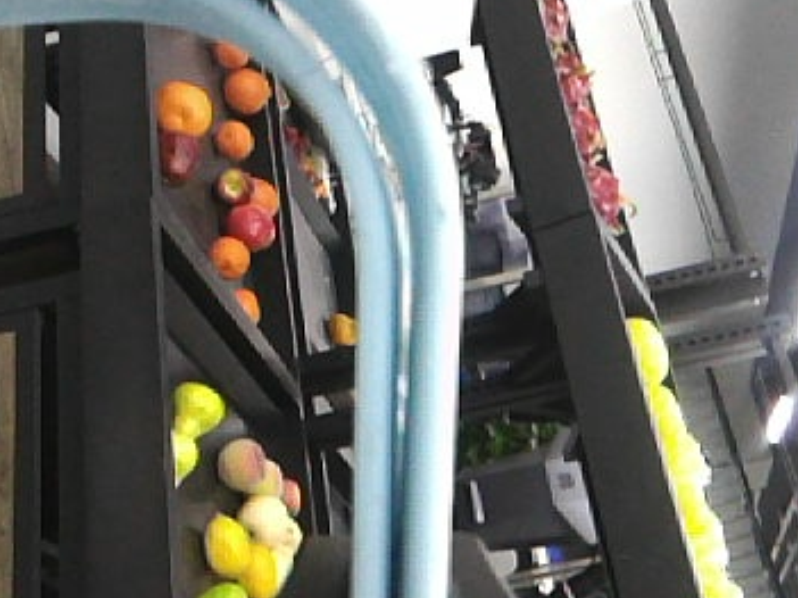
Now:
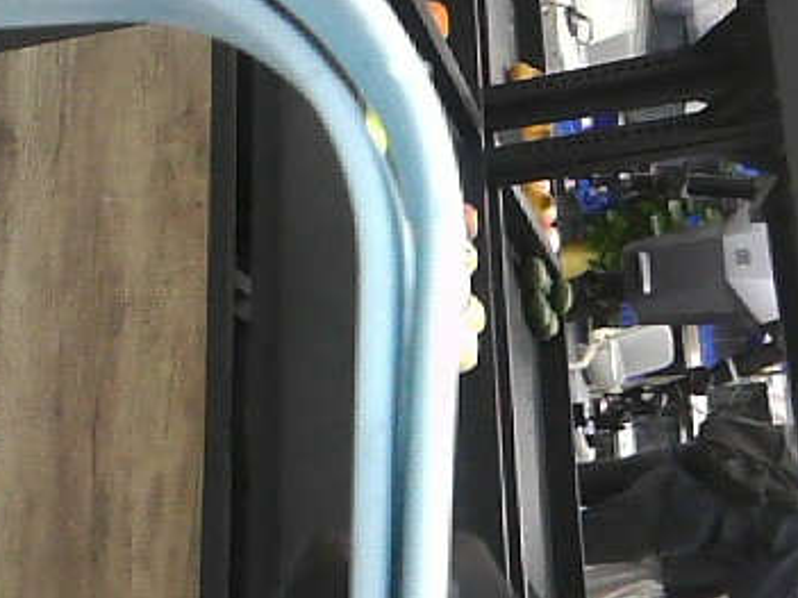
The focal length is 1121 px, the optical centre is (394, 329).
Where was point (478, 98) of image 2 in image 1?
[294, 369]
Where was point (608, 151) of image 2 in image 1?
hidden
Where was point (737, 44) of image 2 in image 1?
[531, 309]
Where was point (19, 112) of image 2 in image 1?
out of view
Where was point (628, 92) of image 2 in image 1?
hidden
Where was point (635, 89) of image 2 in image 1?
hidden
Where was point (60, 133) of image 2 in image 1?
out of view
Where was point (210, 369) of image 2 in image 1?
out of view
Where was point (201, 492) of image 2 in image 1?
out of view
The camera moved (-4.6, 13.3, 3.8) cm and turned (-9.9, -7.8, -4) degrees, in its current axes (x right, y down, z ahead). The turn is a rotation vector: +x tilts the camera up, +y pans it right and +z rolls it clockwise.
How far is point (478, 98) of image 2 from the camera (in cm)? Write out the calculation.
Same point in image 1: (294, 369)
Lens distortion: small
With the camera's turn undone = (294, 369) rotated by (9.9, 7.8, 4) degrees = (451, 173)
Shift in y = 173 - 98 = 75 px
Pixels from centre = 173 - 329 = -156 px
Depth = (focal length * move down - pixels from centre * move ahead) / shift = (1121 * 13.3 - (-156) * 3.8) / 75 = (14909.3 - (-592.8)) / 75 = 15502.1 / 75 = 206.7 cm
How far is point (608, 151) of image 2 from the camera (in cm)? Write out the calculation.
Same point in image 1: hidden, so can't triangulate
Depth by eye ≈ 200.3 cm
